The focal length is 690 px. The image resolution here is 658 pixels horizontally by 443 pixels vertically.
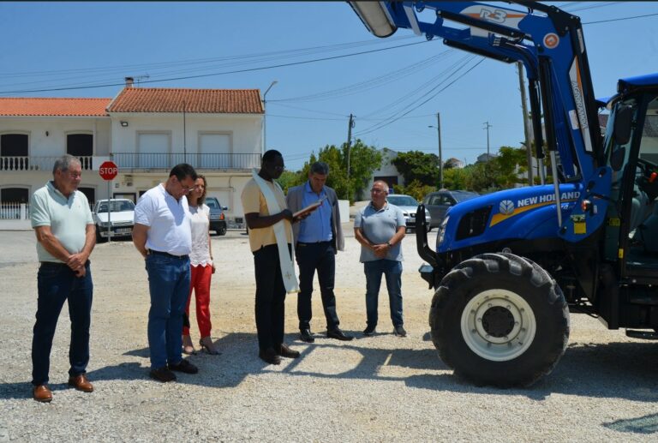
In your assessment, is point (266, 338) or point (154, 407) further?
point (266, 338)

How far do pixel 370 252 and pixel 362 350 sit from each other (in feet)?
4.49

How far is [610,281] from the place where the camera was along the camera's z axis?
6.22m

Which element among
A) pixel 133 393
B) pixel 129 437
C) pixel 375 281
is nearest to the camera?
pixel 129 437

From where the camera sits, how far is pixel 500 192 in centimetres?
670

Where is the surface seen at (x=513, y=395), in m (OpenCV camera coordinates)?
(1.55, 1.46, 5.80)

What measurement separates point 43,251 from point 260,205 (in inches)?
84.4

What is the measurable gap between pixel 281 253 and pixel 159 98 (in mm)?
40099

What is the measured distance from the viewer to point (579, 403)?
18.3ft

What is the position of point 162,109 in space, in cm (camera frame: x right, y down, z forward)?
(-1030, -694, 4281)

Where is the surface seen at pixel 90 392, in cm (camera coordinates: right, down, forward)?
(-197, 141, 573)

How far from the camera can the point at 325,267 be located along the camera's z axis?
802 cm

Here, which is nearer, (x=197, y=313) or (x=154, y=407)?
(x=154, y=407)

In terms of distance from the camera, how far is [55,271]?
5.52 meters

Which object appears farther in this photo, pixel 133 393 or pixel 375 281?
pixel 375 281

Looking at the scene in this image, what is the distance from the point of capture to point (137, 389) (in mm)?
5844

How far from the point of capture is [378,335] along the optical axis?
8266 millimetres

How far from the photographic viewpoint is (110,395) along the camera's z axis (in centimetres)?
568

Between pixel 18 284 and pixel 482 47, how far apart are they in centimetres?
979

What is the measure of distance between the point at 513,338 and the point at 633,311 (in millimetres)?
1123

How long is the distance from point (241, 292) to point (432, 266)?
531 centimetres

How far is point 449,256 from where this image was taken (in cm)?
705

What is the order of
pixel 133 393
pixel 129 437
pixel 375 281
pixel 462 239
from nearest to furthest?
pixel 129 437 < pixel 133 393 < pixel 462 239 < pixel 375 281
